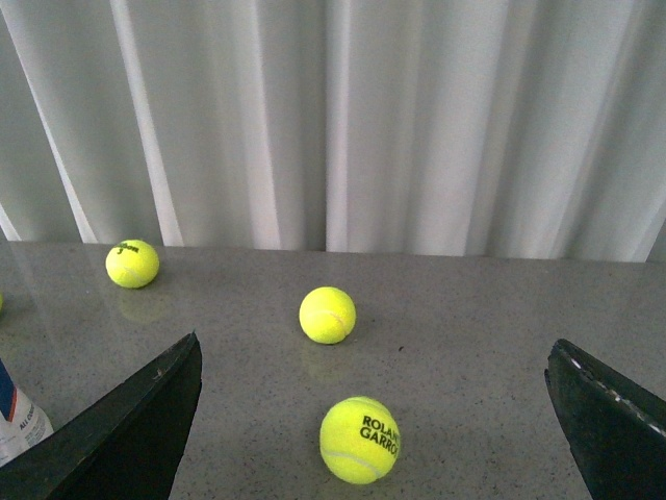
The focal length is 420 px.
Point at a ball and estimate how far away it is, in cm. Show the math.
Position in the image: (359, 434)
Endpoints: (340, 402), (378, 478)
Span in the image = √((378 − 340)² + (478 − 402)²) = 85 px
Actual span ≈ 6.5 cm
Distance from the camera = focal length × actual span / span in the image = 420 × 6.5 / 85 = 32.1 cm
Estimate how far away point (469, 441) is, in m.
0.387
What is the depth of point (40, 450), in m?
0.064
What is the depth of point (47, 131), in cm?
59.9
